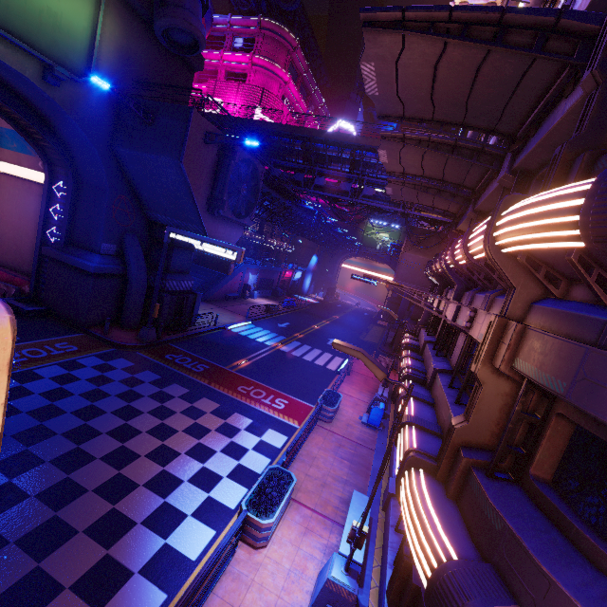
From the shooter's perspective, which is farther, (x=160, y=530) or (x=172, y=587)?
(x=160, y=530)

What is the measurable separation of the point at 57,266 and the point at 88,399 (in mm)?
11092

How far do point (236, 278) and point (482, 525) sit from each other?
3641 centimetres

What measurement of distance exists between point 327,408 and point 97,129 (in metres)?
19.0

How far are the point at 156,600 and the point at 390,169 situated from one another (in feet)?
53.4

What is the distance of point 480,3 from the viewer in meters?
16.9

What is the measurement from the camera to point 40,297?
20.0 metres

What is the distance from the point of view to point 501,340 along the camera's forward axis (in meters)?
4.82

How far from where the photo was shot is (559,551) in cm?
336

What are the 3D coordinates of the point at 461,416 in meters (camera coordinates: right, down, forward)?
(2.78, 1.99, 5.34)

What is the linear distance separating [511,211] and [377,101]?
21.0 feet

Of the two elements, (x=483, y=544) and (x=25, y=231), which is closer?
(x=483, y=544)

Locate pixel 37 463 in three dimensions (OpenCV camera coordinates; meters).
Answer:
(-7.89, 4.74, 9.00)

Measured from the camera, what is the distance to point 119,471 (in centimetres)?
949

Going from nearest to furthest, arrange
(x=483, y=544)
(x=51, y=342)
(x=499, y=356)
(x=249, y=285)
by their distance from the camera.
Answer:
(x=483, y=544) < (x=499, y=356) < (x=51, y=342) < (x=249, y=285)

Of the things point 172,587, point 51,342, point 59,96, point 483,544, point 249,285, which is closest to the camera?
point 483,544

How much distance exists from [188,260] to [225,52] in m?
38.6

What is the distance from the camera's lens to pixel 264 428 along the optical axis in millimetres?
13828

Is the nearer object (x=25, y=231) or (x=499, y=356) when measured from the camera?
(x=499, y=356)

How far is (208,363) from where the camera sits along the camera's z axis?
1875 cm

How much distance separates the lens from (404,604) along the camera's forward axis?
206 inches

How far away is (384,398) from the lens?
1780 cm

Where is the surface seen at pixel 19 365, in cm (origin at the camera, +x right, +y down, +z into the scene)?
(-1249, 273, 1334)
